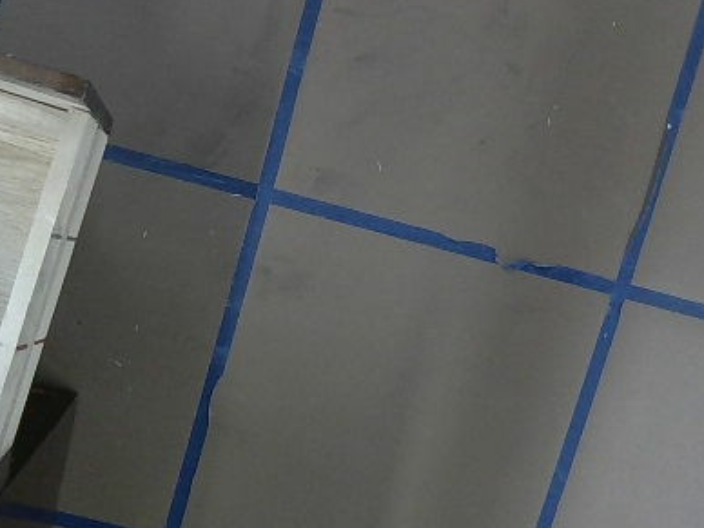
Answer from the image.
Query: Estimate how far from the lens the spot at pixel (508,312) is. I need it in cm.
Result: 55.5 cm.
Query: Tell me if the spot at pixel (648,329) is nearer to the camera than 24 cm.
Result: No.
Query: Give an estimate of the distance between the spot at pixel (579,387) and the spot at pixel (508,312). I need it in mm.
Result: 70 mm.
